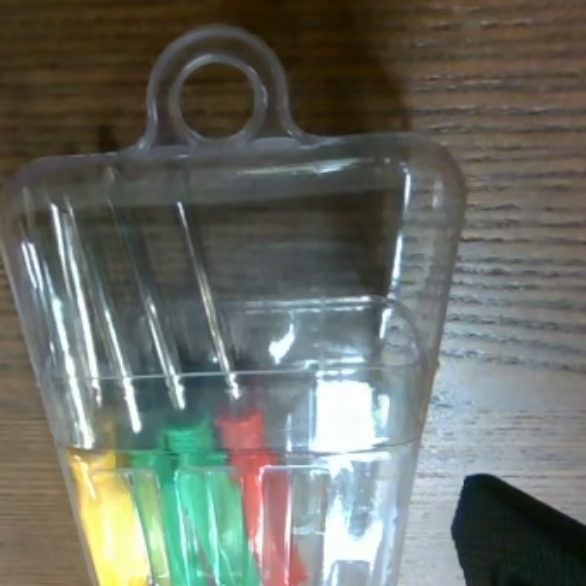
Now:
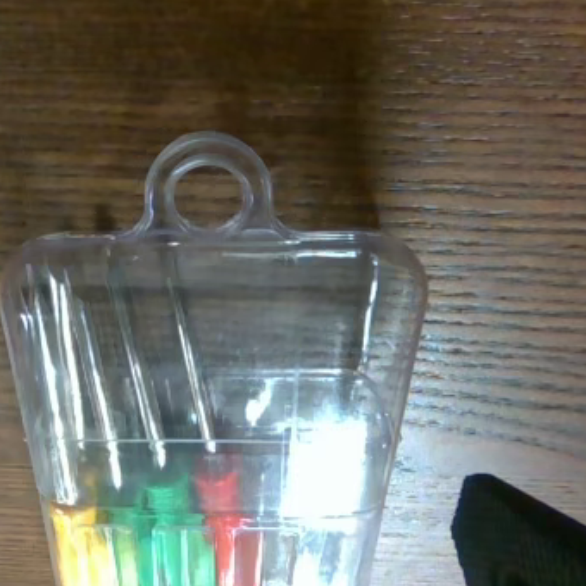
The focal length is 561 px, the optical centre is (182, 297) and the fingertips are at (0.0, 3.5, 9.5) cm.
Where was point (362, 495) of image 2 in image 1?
[398, 427]
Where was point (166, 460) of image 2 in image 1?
[186, 399]
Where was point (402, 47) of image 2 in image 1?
out of view
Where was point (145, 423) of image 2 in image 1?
[161, 357]
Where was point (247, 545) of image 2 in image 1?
[276, 485]
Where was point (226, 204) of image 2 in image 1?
[240, 117]
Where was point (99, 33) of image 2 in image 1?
out of view
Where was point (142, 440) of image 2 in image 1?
[158, 375]
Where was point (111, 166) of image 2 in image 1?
[112, 81]
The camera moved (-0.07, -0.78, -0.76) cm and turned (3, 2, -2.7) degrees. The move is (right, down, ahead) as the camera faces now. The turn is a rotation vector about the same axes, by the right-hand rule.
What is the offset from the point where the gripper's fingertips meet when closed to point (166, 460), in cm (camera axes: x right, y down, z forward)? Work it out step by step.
Same point in image 1: (186, 399)
Lens distortion: small
With the camera's turn undone = (186, 399) rotated by (-3, -2, 2.7) degrees = (161, 429)
Disparity in y = 429 − 460 = -31 px
Pixels from centre = 429 − 297 = 132 px
Depth = (focal length × move down − pixels from centre × move ahead) / disparity = (561 × (-0.78) − 132 × (-0.76)) / (-31) = (-437.58 − (-100.32)) / (-31) = -337.26 / (-31) = 10.9 cm
Right of the camera = (x − centre x) × depth / focal length = (166 − 182) × 10.9 / 561 = -0.3 cm
Down from the camera = (y − centre y) × depth / focal length = (460 − 297) × 10.9 / 561 = 3.2 cm
From the fingertips = (right, down, depth) − fingertips = (-0.3, 3.2, 10.9) − (0.0, 3.5, 9.5) = (-0.3, -0.3, 1.4) cm
Between the fingers? maybe
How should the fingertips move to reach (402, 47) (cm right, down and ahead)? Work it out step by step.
Same point in image 1: out of view, so can't triangulate
Depth ≈ 9.2 cm
Right of the camera = (x − centre x) × depth / focal length = (402 − 182) × 9.2 / 561 = 3.6 cm
Down from the camera = (y − centre y) × depth / focal length = (47 − 297) × 9.2 / 561 = -4.1 cm
From the fingertips = (right, down, depth) − fingertips = (3.6, -4.1, 9.2) − (0.0, 3.5, 9.5) = (3.6, -7.6, -0.3) cm
Between the fingers? no
